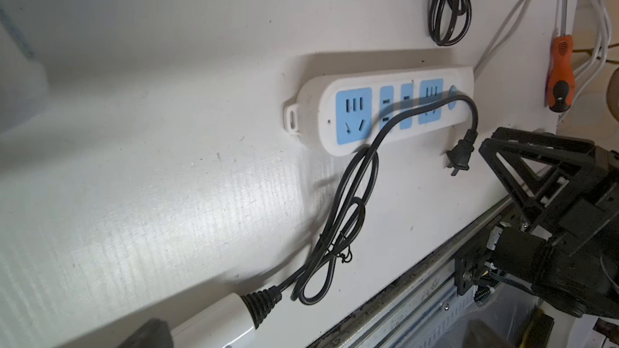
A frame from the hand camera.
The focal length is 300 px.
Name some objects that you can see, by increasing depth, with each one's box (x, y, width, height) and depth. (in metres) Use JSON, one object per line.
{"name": "white power strip", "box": [284, 66, 190, 90], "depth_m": 0.199}
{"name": "black power cord", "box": [278, 94, 200, 211], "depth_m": 0.255}

